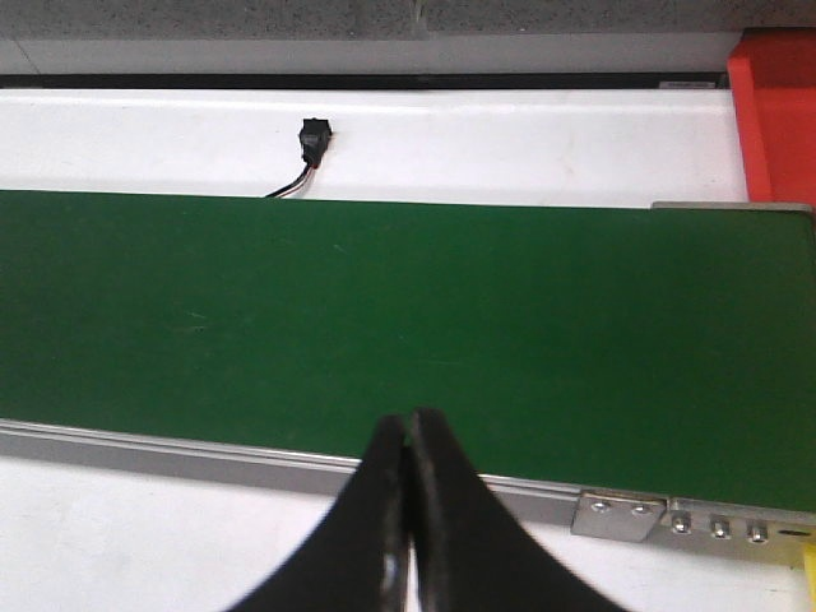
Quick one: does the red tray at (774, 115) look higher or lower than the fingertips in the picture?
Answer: Higher.
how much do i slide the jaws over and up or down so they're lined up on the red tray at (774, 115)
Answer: 0.250 m right and 0.031 m up.
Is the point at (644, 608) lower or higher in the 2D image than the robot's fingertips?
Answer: Lower.
